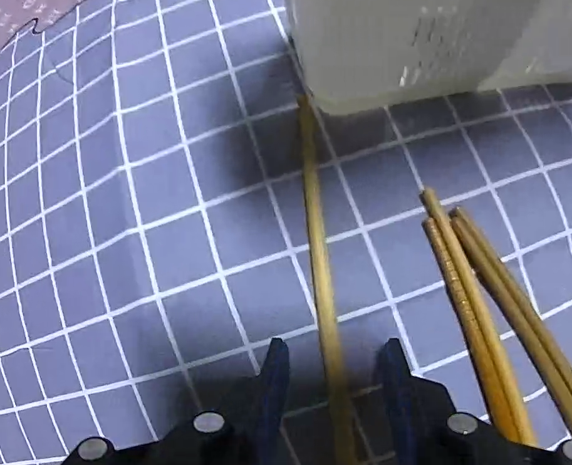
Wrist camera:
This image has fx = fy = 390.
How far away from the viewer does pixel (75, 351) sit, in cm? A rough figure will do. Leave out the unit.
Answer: 14
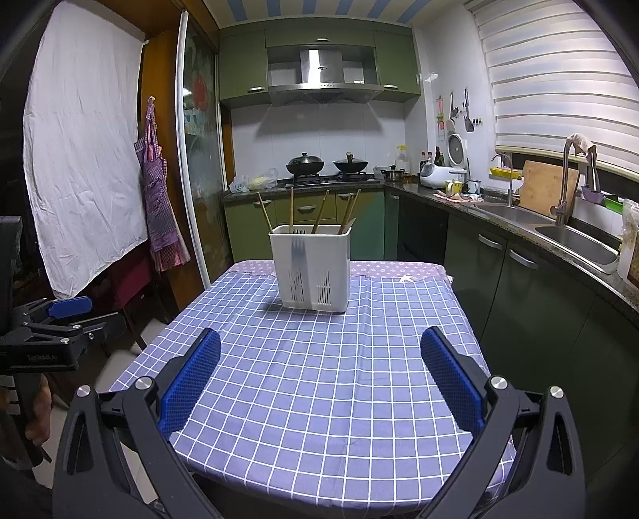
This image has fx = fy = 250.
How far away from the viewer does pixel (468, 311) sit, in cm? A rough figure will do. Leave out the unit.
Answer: 95
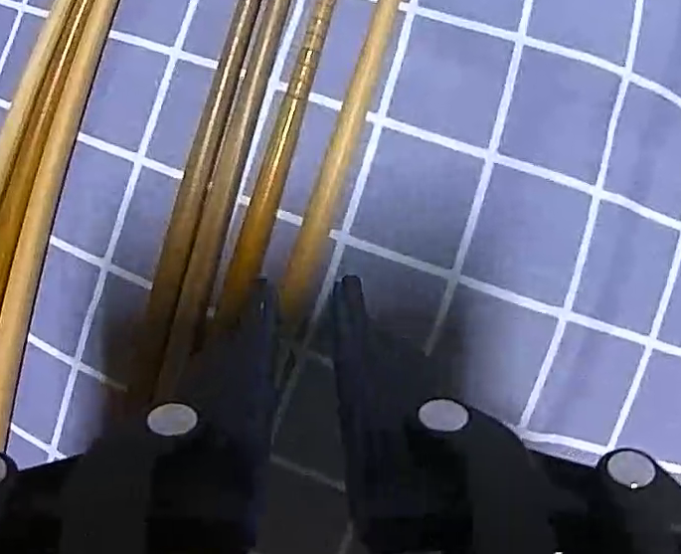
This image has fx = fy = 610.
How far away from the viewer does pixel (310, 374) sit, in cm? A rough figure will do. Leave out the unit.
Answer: 14
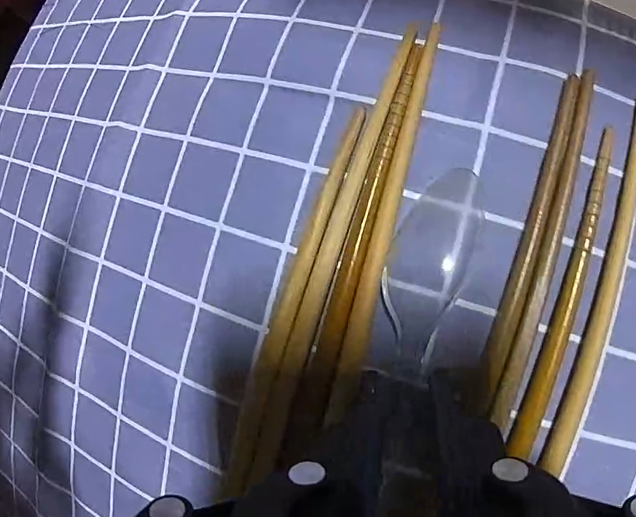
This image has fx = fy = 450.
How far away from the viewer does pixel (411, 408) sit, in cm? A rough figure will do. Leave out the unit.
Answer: 13
